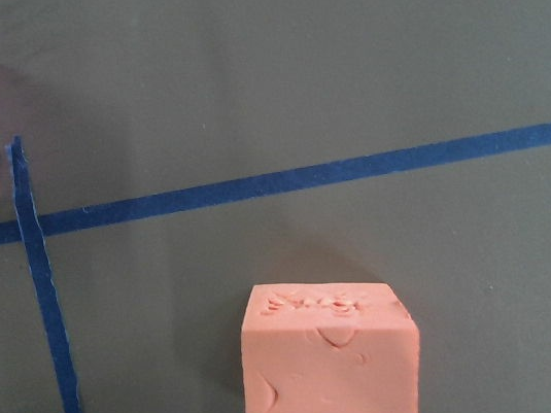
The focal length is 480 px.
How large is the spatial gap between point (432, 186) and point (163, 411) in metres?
0.162

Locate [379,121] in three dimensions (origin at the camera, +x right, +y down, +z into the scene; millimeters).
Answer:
(46, -38, 210)

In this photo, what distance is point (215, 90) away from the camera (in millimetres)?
212

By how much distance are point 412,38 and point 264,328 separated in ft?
0.454

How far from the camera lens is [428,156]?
0.211 metres

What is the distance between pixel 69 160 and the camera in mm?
217

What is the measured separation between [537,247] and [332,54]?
0.419 feet

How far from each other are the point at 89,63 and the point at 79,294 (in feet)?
0.340

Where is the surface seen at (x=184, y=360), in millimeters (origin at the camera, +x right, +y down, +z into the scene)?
(-42, 71, 224)

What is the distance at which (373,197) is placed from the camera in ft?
0.702

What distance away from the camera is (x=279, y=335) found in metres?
0.161

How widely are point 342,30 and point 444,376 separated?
165 millimetres

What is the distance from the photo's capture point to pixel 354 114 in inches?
8.29

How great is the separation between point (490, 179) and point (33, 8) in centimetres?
21.5

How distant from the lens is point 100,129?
0.707ft

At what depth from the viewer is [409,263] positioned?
216 mm

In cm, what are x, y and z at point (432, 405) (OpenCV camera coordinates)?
(7.3, 9.3, 22.2)

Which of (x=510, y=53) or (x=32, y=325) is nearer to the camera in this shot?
(x=510, y=53)

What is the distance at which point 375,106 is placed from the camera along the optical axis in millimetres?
210
